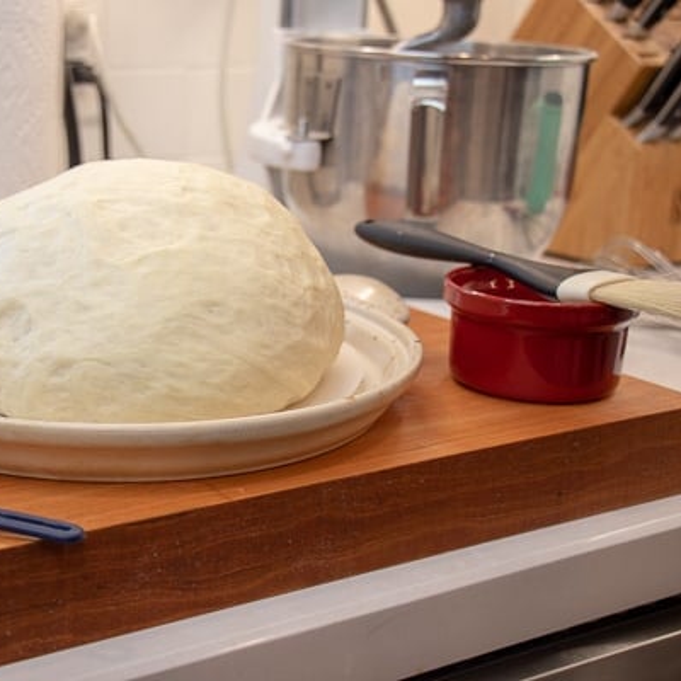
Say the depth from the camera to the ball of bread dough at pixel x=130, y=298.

about 96 cm

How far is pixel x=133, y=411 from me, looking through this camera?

about 94 cm

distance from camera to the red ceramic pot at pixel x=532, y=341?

about 107 cm

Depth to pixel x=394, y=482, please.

about 96 cm

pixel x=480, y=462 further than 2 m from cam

no

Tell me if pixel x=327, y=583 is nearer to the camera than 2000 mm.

yes

